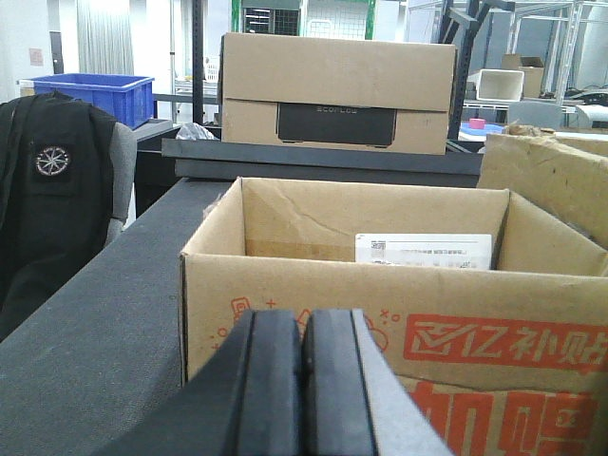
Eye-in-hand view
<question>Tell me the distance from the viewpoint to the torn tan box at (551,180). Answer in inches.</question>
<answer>I'd estimate 13 in.</answer>
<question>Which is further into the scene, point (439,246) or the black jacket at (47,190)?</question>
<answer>My answer is the black jacket at (47,190).</answer>
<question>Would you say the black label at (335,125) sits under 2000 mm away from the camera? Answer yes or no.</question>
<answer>yes</answer>
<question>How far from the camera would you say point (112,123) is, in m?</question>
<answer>Roughly 1.11 m.</answer>
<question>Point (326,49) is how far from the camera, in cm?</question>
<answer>Point (326,49) sits about 93 cm away.</answer>
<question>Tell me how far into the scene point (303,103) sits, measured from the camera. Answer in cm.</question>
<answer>The depth is 97 cm.</answer>
